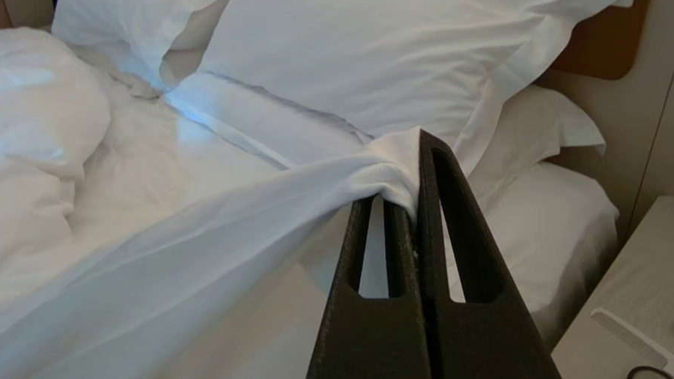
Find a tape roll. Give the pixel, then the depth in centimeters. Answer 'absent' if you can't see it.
absent
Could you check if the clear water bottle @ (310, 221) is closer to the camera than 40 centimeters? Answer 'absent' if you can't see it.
absent
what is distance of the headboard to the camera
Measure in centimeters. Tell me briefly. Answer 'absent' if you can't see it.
The headboard sits about 78.2 centimeters away.
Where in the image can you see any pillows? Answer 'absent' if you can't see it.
(400, 31)
